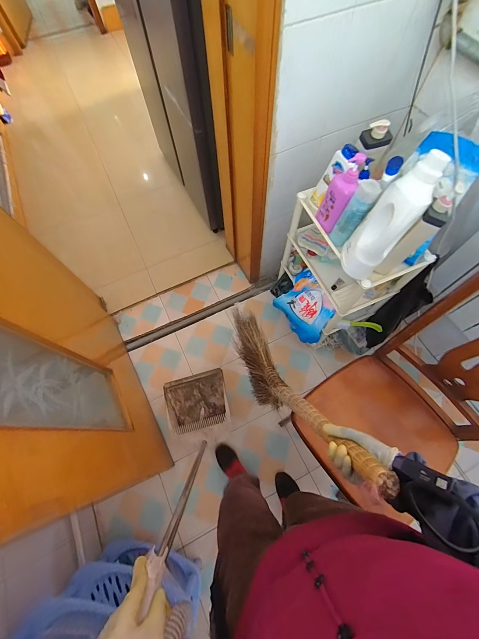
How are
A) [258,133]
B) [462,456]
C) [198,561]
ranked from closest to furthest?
[258,133] < [198,561] < [462,456]

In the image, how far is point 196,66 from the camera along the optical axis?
90.4cm

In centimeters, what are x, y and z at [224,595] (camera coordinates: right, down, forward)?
(-2.7, 48.8, 47.0)

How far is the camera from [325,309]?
1.109m

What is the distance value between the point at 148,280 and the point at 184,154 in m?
0.734

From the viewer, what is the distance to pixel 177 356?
135.6 cm

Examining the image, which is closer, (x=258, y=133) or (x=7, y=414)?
(x=7, y=414)

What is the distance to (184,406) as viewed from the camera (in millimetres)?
1138

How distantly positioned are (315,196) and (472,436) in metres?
0.889

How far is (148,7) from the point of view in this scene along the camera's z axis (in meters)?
0.966

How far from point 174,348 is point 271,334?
1.699ft

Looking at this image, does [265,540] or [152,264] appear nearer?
[265,540]

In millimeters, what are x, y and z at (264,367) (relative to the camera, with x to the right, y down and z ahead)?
(83, 157, 878)

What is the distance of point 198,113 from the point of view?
40.56 inches

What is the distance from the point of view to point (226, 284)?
4.951 ft

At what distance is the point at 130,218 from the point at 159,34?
91.5 cm

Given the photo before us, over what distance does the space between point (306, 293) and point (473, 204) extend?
610mm

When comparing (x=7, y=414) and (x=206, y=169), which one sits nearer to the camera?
(x=7, y=414)

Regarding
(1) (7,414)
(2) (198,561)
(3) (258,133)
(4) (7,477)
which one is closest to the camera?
(4) (7,477)

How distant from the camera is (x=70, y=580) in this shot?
0.804m

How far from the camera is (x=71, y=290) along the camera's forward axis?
1.016 m

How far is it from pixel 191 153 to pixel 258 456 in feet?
5.226

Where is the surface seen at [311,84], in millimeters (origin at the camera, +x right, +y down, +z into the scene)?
(212, -692, 783)
